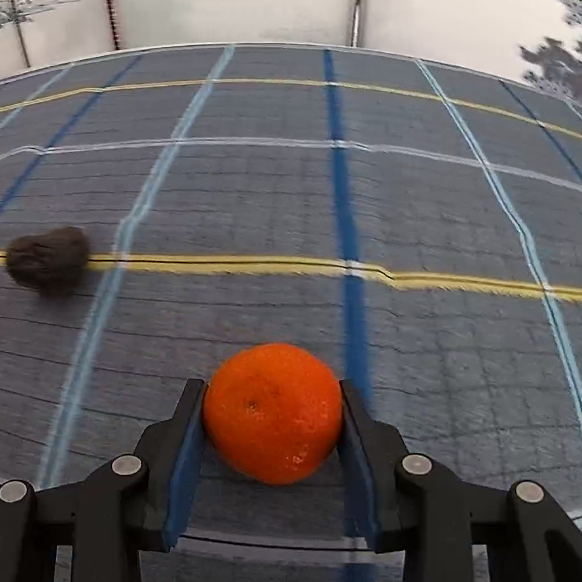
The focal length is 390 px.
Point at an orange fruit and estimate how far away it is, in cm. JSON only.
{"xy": [271, 405], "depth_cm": 9.3}
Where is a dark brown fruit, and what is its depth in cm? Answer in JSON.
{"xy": [48, 264], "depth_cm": 13.8}
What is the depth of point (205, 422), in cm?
10.0
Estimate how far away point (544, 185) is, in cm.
21.4
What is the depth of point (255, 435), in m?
0.091
